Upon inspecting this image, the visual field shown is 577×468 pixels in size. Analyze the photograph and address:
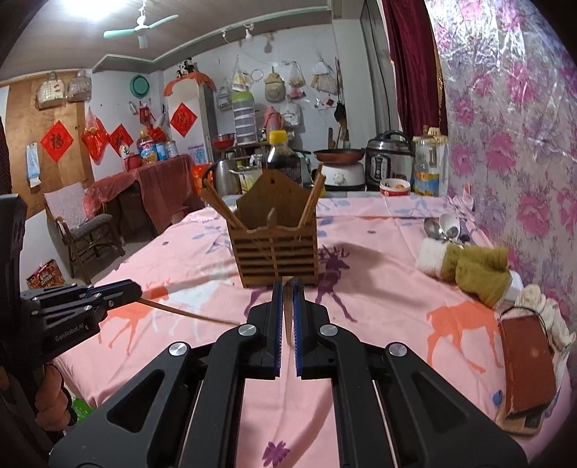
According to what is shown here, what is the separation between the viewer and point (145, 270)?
1.559 ft

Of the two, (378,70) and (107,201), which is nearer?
(107,201)

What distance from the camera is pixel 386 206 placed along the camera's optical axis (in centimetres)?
66.9

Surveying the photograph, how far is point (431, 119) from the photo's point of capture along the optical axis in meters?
0.577

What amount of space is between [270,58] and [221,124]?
1052 millimetres

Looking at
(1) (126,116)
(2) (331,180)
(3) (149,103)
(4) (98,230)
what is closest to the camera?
(2) (331,180)

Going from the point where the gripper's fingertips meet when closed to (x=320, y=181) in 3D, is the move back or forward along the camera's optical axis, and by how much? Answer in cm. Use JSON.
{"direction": "forward", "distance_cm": 14.9}

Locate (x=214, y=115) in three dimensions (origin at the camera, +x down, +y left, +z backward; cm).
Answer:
(-146.7, 94.4, -244.3)

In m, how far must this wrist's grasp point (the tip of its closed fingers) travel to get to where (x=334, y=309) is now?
0.219

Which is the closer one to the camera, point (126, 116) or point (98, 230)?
point (98, 230)

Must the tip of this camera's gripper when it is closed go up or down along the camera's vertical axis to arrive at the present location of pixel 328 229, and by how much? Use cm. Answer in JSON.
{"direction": "up", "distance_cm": 3.9}

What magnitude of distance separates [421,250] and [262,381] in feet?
1.135

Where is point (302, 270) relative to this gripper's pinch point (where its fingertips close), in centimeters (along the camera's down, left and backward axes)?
(3.1, -2.2, -24.3)

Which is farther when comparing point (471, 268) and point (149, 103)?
point (149, 103)

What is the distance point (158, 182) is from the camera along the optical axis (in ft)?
5.530

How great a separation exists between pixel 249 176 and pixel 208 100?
1950 millimetres

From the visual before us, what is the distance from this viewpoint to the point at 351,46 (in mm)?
1681

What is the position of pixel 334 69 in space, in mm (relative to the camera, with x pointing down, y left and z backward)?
(-1807, -514, -1968)

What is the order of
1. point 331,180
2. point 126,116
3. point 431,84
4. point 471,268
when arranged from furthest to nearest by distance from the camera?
1. point 126,116
2. point 331,180
3. point 431,84
4. point 471,268

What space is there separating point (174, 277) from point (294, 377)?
0.349m

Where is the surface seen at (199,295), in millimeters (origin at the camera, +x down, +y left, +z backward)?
(123, 169, -385)

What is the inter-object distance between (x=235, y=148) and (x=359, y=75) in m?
1.555

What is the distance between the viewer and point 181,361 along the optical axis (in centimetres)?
6.0

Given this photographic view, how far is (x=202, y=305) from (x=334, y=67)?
8.590 ft

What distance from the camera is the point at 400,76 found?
83.9 centimetres

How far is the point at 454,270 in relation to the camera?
29.4 centimetres

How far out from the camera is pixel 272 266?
0.380 metres
